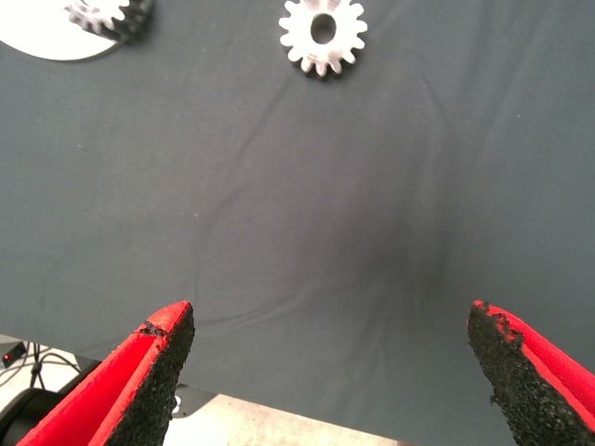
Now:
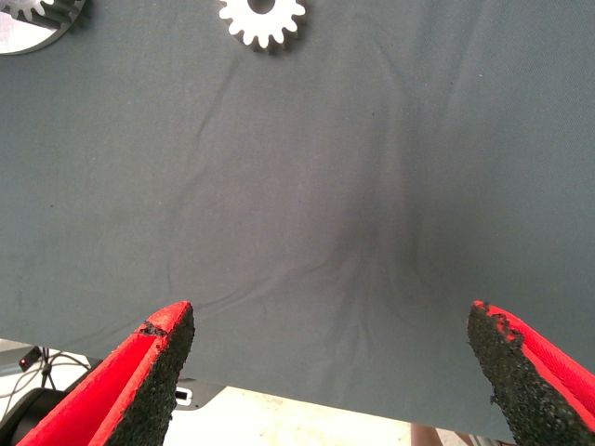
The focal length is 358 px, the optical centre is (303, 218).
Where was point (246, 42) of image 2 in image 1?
[304, 68]
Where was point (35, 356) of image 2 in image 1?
[19, 352]
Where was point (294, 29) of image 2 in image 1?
[351, 60]
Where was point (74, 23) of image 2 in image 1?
[133, 36]
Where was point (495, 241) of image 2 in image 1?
[519, 274]
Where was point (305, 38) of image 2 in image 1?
[355, 68]
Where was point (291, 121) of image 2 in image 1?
[333, 145]
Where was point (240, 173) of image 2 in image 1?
[278, 191]
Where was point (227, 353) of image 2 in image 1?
[246, 367]
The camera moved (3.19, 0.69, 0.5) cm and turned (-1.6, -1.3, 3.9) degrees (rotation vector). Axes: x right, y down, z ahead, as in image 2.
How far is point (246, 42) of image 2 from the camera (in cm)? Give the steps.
Same point in image 1: (304, 68)
Lens distortion: small
With the camera's turn undone = (304, 68) rotated by (1.6, 1.3, -3.9) degrees = (302, 56)
Parallax in x = 302 - 246 = 56 px
Pixels from centre = 302 - 303 = -1 px
Depth = (focal length * move right - pixels from centre * move ahead) / parallax = (358 * 3.19 - (-1) * 0.5) / 56 = (1142.02 - (-0.5)) / 56 = 1142.52 / 56 = 20.4 cm
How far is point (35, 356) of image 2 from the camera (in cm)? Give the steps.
Same point in image 1: (19, 352)
Lens distortion: small
With the camera's turn undone = (19, 352) rotated by (1.6, 1.3, -3.9) degrees = (44, 357)
Parallax in x = 44 - 35 = 9 px, too small to triangulate
Depth by eye: about 133.0 cm
